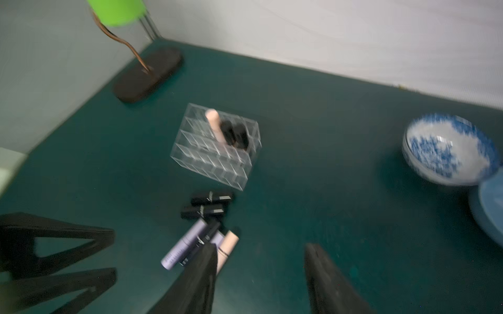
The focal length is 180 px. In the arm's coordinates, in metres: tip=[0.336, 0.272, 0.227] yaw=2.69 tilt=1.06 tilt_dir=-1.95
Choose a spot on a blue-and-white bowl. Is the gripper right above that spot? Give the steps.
Blue-and-white bowl: at (451, 154)
Going straight down, the gripper lands at: (273, 270)
Error right in the picture: about 0.310 m
Error up in the picture: about 0.158 m
Picture right, in the arm's axes = (cos(yaw), sin(yaw)) = (cos(2.69), sin(2.69)) = (-0.900, 0.436)
Picture up, in the arm's axes = (-sin(yaw), cos(yaw)) = (-0.436, -0.900)
Move = error right * picture right + error up * picture up = 0.310 * (-0.900, 0.436) + 0.158 * (-0.436, -0.900) = (-0.348, -0.007) m
Goal = tip + move = (0.336, 0.272) + (-0.348, -0.007) = (-0.012, 0.265) m
Distance to move = sqrt((-0.348)^2 + (-0.007)^2) = 0.348 m
Lined up (within 0.02 m)? 0.348 >= 0.02, so no
